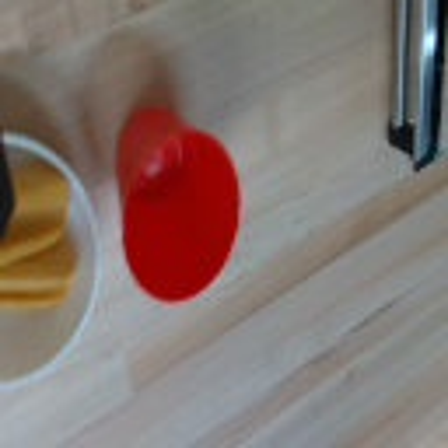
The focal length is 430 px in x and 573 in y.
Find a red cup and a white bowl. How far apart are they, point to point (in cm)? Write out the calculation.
Red cup: pixel (180, 190), depth ~ 32.3 cm
White bowl: pixel (33, 344), depth ~ 29.3 cm
Offset in the image plane ~ 12.4 cm
Depth offset = 32.3 - 29.3 = 3.0 cm
Straight-line distance = sqrt(offset in the image plane**2 + depth offset**2) = sqrt(12.4**2 + 3.0**2) = 12.8 cm
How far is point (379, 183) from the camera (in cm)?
41.2
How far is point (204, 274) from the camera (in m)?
0.289
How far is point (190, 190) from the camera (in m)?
0.318
